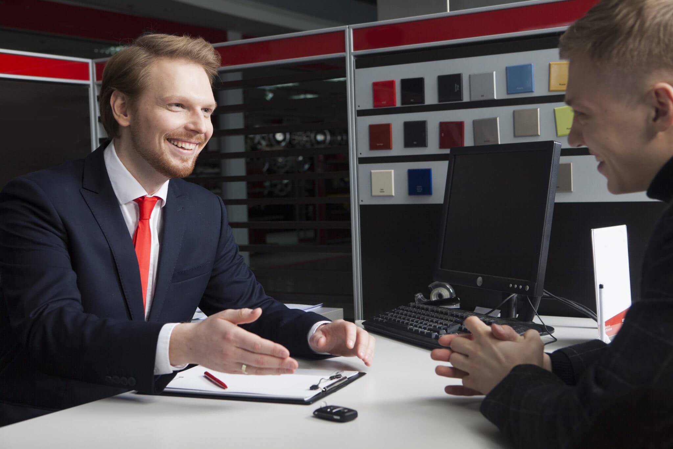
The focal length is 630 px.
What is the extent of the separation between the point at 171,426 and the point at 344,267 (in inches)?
294

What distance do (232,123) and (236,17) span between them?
4.42 feet

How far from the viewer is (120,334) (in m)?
1.22

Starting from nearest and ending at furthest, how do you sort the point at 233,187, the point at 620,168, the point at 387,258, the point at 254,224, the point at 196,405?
the point at 620,168
the point at 196,405
the point at 387,258
the point at 254,224
the point at 233,187

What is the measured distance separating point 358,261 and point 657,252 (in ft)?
5.81

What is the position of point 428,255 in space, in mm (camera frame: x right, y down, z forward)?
(350, 119, 2416)

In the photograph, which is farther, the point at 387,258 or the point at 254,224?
the point at 254,224

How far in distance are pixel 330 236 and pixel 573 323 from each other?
9689mm

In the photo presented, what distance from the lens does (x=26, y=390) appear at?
1.53 m

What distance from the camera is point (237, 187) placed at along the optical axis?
8.95 m

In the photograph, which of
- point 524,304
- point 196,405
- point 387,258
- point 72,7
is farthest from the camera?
point 72,7

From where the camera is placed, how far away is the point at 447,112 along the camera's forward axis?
233 centimetres

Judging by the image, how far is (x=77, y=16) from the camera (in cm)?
715

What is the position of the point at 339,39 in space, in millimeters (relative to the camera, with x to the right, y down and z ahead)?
(11, -739, 2525)

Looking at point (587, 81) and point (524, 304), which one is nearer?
point (587, 81)

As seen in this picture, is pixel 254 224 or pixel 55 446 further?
pixel 254 224

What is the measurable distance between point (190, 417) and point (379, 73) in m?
1.68

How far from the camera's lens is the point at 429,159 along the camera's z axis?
237cm

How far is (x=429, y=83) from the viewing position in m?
2.36

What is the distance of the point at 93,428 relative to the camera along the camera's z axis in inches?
42.7

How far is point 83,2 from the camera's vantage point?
6961mm

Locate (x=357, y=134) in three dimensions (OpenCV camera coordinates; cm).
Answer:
(8, -36, 251)

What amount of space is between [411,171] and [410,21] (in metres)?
0.56
